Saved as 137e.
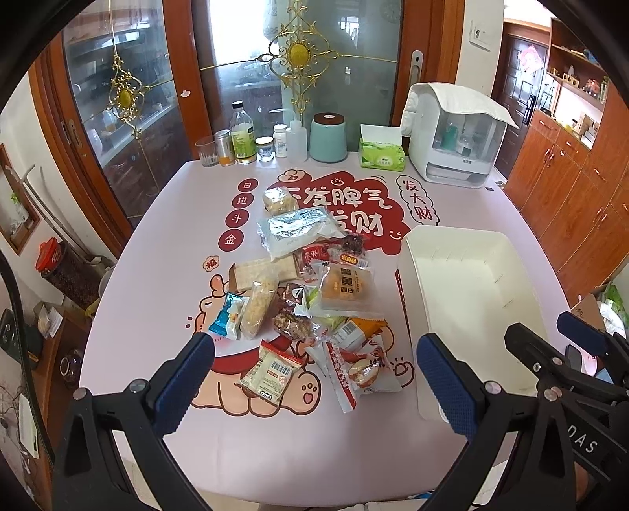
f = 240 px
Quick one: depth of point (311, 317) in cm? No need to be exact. 36
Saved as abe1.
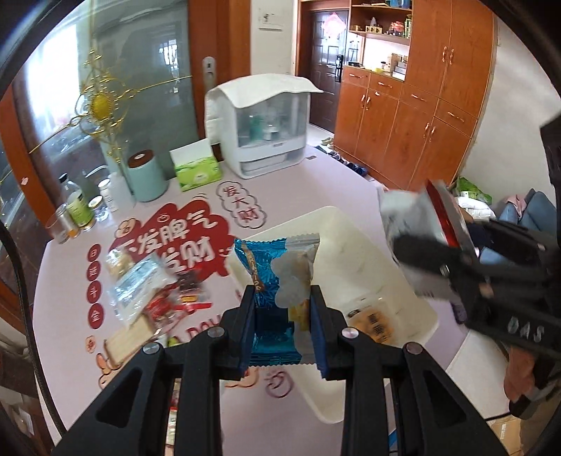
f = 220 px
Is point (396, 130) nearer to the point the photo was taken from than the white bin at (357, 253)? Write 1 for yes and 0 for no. 0
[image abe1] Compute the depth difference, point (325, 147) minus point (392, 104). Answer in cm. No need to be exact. 96
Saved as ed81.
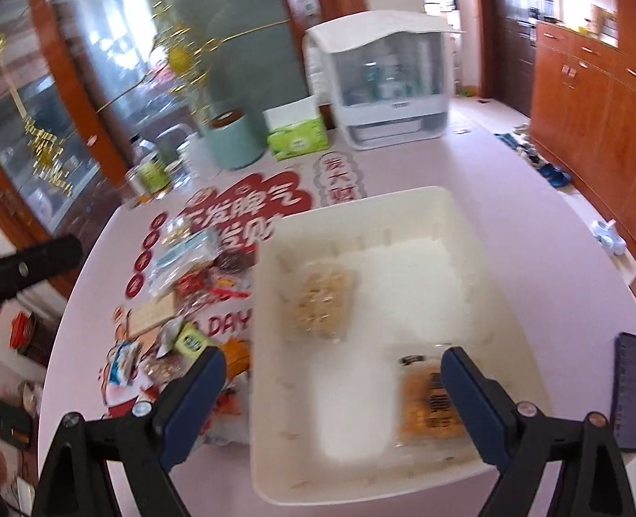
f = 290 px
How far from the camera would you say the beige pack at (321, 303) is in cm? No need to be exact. 33
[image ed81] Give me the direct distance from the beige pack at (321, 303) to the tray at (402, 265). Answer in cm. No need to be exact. 12
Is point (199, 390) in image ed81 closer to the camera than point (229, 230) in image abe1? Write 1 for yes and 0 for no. 1
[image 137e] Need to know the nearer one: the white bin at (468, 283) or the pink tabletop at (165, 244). white bin
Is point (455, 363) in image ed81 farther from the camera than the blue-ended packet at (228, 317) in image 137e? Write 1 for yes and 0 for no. 0
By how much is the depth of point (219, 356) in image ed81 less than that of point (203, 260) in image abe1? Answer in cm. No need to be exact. 33
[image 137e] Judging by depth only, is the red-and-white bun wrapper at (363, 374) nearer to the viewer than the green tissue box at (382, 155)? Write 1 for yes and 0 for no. 1
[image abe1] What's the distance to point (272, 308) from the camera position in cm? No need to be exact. 10
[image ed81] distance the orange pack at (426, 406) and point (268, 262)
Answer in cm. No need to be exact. 24
